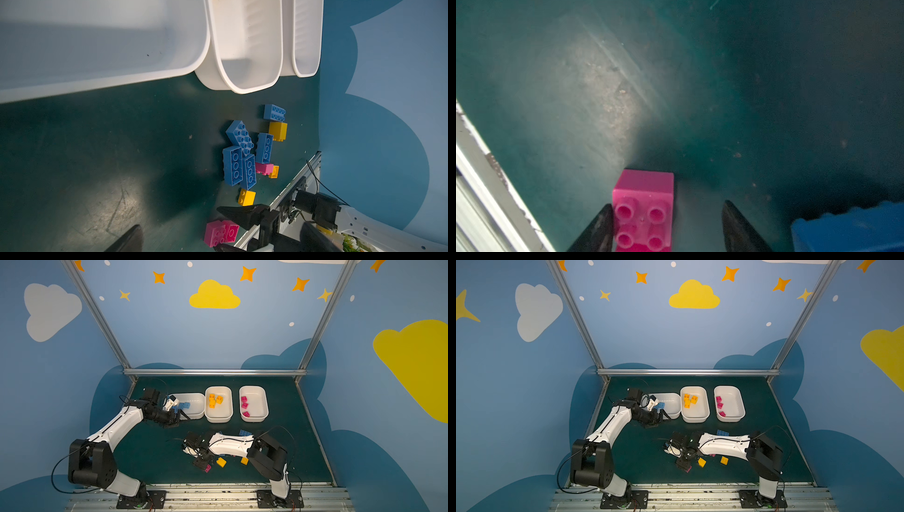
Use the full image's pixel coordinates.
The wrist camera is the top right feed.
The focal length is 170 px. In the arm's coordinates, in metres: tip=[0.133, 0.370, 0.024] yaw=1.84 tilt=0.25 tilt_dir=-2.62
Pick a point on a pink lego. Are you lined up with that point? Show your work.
Pink lego: pixel (643, 211)
Going straight down, the gripper lands at: (662, 212)
Gap right in the picture ≈ -0.009 m
Gap up in the picture ≈ 0.007 m
Picture right, in the arm's axes = (cos(yaw), sin(yaw)) = (cos(1.84), sin(1.84)) = (-0.266, 0.964)
Picture up, in the arm's axes = (-sin(yaw), cos(yaw)) = (-0.964, -0.266)
Move = gap right × picture right + gap up × picture up = -0.009 × (-0.266, 0.964) + 0.007 × (-0.964, -0.266) = (-0.004, -0.011) m
Target = tip + move = (0.133, 0.370) + (-0.004, -0.011) = (0.129, 0.359) m
Length of the move = √((-0.004)² + (-0.011)²) = 0.012 m
Lined up (within 0.02 m)? 0.012 < 0.02, so yes
